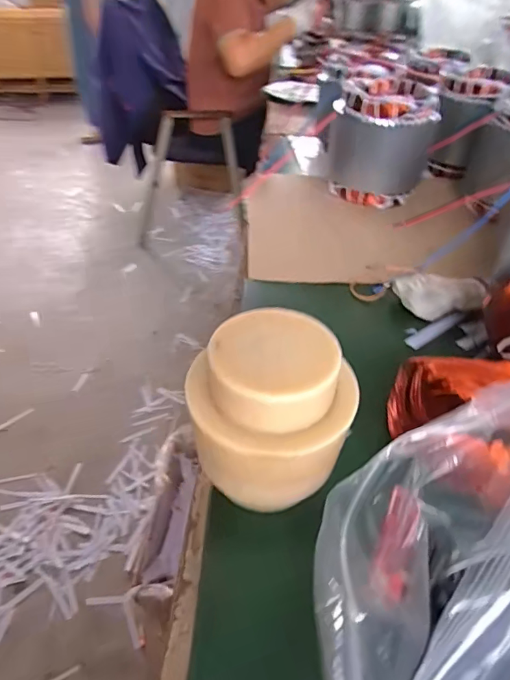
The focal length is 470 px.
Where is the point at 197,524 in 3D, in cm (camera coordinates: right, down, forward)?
(-4.2, 13.5, 34.7)

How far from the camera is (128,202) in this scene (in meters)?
2.605

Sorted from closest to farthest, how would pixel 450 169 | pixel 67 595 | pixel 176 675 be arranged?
pixel 176 675
pixel 450 169
pixel 67 595

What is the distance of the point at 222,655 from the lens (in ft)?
1.390

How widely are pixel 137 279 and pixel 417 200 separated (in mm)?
1593

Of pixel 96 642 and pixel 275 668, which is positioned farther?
pixel 96 642

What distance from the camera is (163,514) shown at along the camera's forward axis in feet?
3.138

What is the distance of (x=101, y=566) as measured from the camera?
3.564ft

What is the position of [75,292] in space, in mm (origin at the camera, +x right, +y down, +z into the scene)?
(-767, -204, 2023)

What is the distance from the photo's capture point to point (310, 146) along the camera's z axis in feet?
3.472

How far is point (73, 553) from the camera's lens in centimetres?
110.9

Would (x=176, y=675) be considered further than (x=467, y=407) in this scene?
No

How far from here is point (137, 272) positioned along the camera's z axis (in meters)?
2.195

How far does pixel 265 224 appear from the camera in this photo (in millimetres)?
870

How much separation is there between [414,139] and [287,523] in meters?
0.631

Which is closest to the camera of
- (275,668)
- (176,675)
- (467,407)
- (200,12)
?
(176,675)

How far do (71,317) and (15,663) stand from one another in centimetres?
121.0

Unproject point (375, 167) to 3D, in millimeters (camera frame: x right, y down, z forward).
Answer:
(201, -289, 790)

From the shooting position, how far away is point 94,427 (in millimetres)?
1415

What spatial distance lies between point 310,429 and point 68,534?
1.058m

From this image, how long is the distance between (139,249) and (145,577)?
178.8 cm

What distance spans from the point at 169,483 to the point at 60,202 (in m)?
2.163
